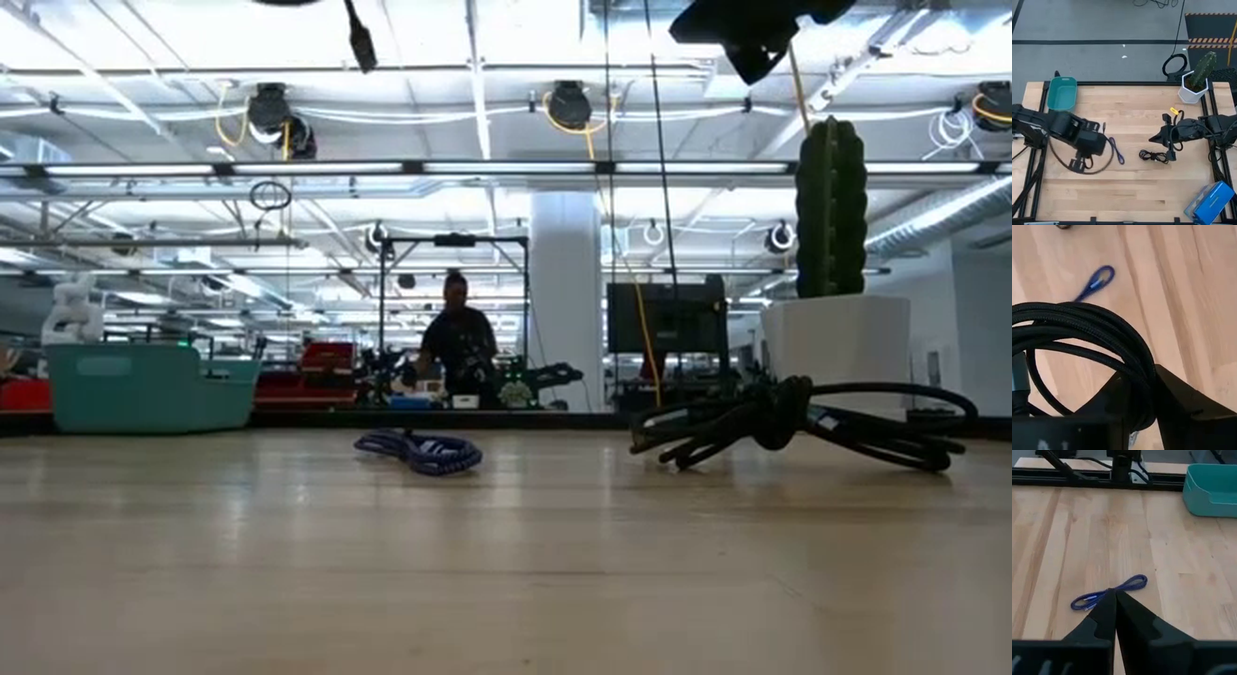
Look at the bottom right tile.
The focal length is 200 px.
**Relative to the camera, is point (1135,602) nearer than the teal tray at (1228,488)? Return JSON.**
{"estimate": true}

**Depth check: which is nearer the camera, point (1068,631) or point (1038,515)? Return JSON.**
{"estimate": "point (1068,631)"}

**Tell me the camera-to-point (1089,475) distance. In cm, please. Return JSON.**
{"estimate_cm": 61.3}

